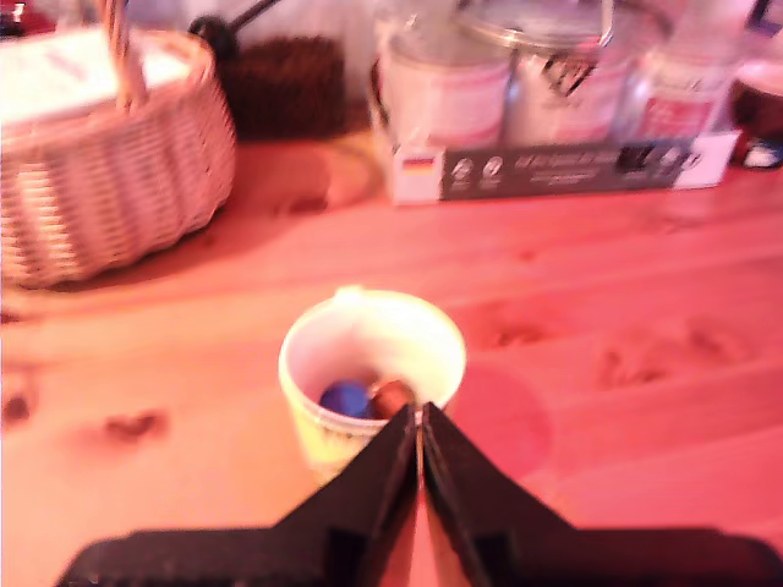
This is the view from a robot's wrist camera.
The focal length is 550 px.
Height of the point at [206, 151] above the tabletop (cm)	6.8
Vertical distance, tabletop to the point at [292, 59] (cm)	7.4
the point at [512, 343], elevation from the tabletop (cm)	0.0
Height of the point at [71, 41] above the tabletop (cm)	12.9
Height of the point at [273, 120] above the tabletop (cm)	2.4
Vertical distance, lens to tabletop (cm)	26.4
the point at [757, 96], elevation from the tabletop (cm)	7.2
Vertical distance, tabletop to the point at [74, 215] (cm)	6.3
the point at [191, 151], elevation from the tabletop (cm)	7.5
